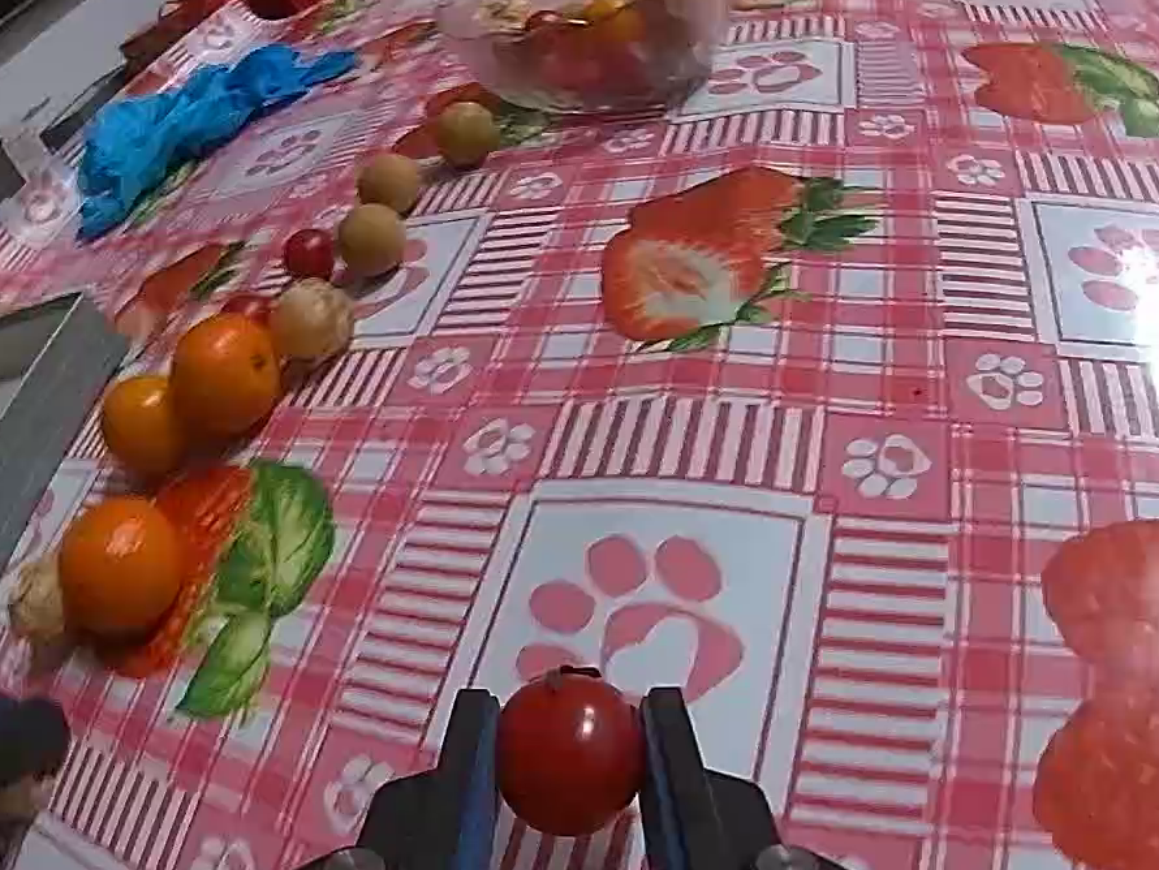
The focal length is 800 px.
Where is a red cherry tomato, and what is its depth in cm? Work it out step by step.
Pixel: (565, 732)
Edge pixels: (569, 667), (569, 835)
Span in pixels = 835 - 667 = 168 px
Real span ≈ 2.5 cm
Distance from the camera = focal length · real span / span in pixels = 800 · 2.5 / 168 = 11.9 cm
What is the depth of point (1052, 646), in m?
0.133
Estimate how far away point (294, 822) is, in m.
0.161
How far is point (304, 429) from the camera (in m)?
0.237
